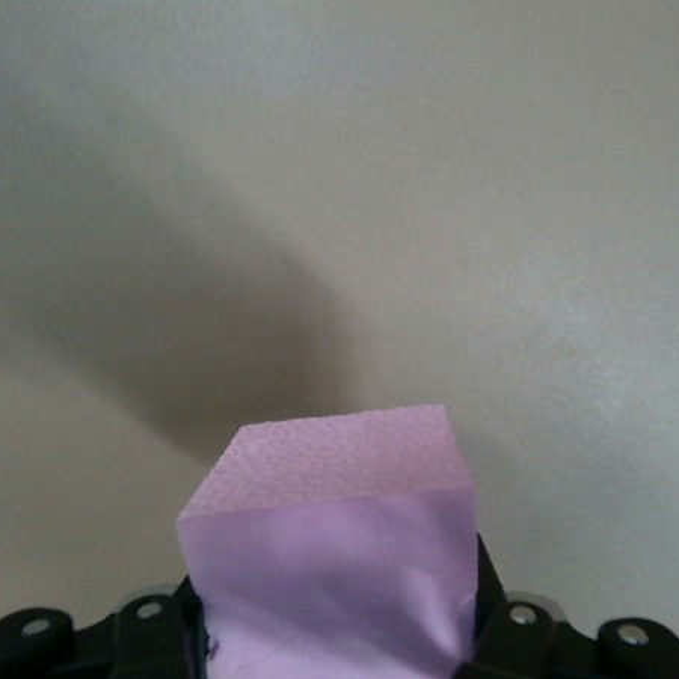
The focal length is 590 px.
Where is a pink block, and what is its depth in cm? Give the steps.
Pixel: (328, 533)
Opposite edges: (191, 577), (475, 554)
Span in pixels = sqrt((475 - 191)^2 + (577 - 554)^2) = 285 px
True span: about 5.7 cm
Distance = focal length * true span / span in pixels = 590 * 5.7 / 285 = 11.8 cm
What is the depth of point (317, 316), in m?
0.227
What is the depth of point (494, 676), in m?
0.090
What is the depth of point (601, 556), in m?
0.269
